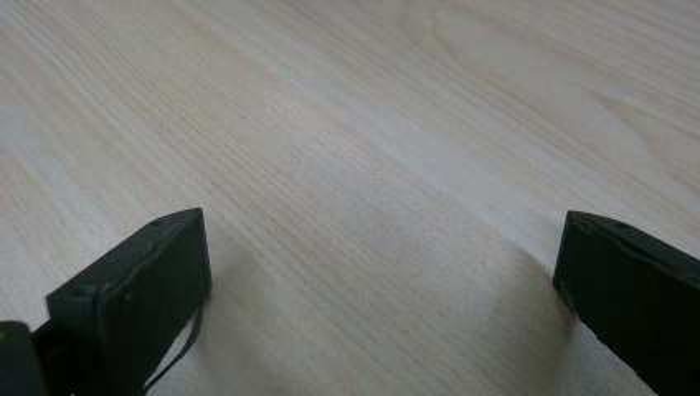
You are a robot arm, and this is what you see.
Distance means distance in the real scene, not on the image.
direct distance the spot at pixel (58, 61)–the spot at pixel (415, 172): 141 millimeters.
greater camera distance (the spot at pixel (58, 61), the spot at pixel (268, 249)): The spot at pixel (58, 61).
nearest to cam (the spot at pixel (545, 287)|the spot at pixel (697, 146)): The spot at pixel (545, 287).
